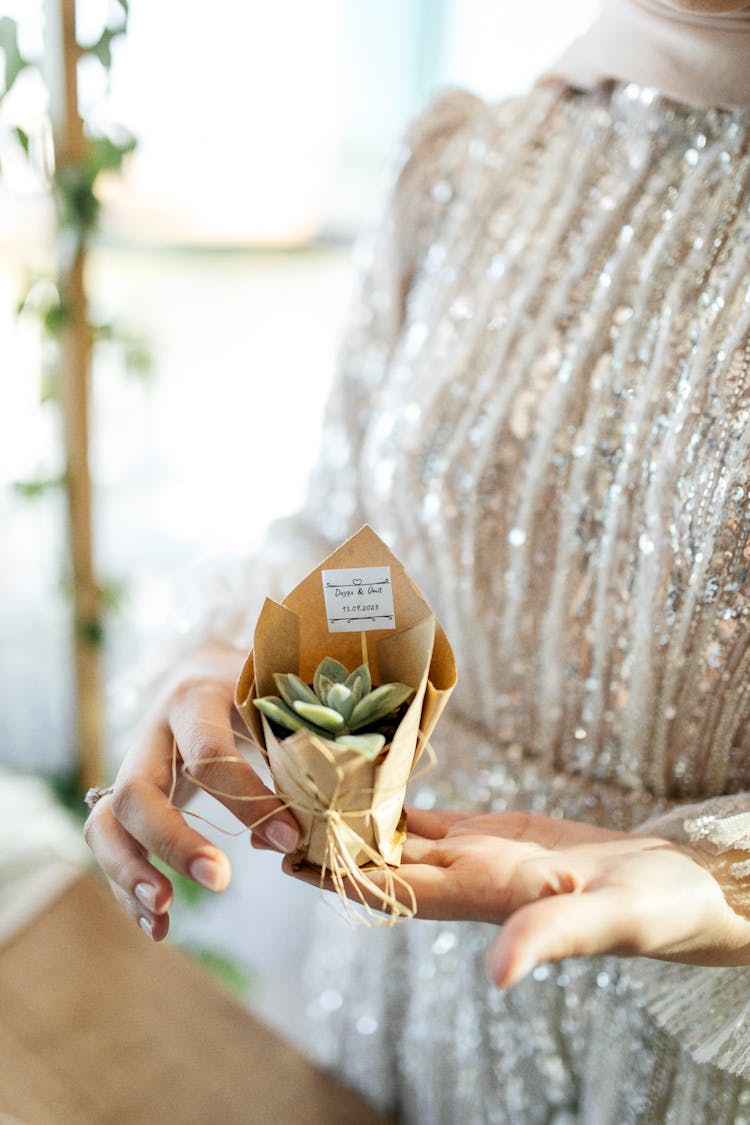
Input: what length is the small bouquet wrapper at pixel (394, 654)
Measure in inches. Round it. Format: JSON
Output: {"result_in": 6}
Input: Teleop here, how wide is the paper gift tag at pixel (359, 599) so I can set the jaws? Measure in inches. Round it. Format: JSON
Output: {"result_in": 1}
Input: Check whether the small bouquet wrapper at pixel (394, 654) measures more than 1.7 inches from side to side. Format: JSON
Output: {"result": true}
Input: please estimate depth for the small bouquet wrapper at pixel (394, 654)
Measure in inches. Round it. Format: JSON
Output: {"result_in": 22}
